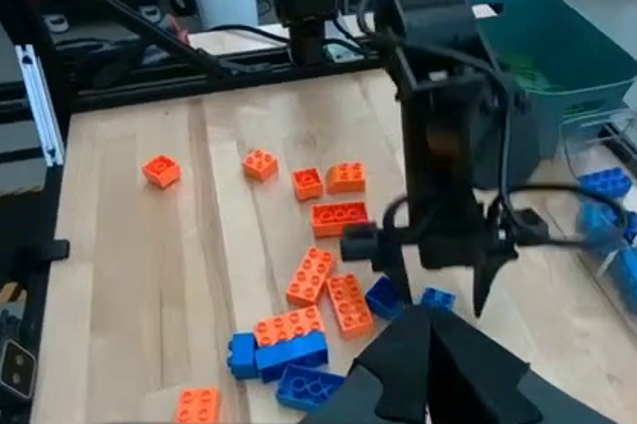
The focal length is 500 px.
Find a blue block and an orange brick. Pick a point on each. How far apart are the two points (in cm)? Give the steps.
Blue block: at (243, 345), depth ~ 44.6 cm
Orange brick: at (354, 316), depth ~ 48.3 cm
Difference across the image ~ 10.0 cm
Depth difference = 48.3 - 44.6 = 3.7 cm
Distance = sqrt(difference across the image**2 + depth difference**2) = sqrt(10.0**2 + 3.7**2) = 10.7 cm
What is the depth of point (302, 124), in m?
0.706
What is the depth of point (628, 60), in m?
0.625
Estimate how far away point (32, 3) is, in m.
0.598
